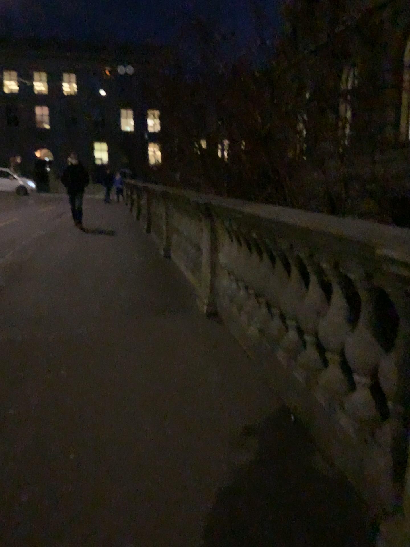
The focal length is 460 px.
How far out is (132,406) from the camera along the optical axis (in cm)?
270

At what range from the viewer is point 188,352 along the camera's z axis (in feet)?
11.4

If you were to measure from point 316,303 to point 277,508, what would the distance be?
997 mm

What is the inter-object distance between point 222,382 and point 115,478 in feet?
3.50

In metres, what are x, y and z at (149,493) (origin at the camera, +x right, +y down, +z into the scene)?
(-0.23, 0.96, 1.95)

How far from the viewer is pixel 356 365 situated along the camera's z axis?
2.04 metres

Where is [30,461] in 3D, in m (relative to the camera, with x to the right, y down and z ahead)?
(-0.83, 0.93, 2.19)

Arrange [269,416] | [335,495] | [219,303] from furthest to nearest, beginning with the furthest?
[219,303] > [269,416] > [335,495]

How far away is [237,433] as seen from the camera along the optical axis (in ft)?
7.81

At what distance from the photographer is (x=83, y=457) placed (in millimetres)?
2209

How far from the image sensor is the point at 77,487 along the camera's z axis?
2.00m

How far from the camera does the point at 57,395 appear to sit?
2.84 metres

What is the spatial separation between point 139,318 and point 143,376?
124cm

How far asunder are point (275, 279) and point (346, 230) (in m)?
1.12

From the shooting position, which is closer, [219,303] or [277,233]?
[277,233]

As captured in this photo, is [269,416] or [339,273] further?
[269,416]

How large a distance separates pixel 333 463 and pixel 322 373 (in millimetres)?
451

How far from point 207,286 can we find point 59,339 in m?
1.47

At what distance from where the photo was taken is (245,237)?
343 cm

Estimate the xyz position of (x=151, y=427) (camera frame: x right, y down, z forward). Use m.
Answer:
(-0.28, 0.86, 2.46)

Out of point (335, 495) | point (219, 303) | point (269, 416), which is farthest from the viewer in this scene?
point (219, 303)

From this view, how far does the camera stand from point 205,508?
1.85 metres
